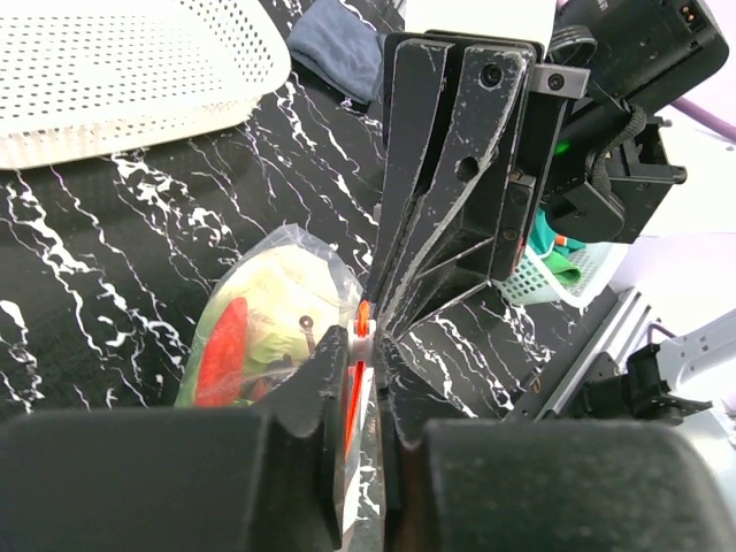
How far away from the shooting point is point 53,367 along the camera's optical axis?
348mm

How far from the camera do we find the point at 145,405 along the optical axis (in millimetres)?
368

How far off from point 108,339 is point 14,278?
3.44 inches

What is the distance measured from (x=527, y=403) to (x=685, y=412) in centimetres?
17.4

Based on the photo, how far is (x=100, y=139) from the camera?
403 millimetres

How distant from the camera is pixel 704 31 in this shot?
0.612 ft

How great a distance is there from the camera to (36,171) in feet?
1.328

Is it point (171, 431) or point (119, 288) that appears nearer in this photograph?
point (171, 431)

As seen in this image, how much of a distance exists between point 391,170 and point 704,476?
158mm

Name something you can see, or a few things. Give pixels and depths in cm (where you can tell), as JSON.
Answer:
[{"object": "red-orange zip slider", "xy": [365, 334], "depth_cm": 16.0}, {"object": "bag", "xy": [277, 312]}]

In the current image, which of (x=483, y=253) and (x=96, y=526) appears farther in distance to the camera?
(x=483, y=253)

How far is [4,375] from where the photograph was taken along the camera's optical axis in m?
0.331

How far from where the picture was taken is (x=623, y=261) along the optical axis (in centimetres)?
82.5

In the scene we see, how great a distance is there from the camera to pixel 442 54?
6.35 inches

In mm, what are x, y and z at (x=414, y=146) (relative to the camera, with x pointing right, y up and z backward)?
(17, 52, -174)

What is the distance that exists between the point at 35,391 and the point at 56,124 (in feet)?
0.671

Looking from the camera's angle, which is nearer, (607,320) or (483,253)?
(483,253)

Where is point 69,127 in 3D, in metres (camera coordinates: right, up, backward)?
(-0.235, 0.120, -0.348)
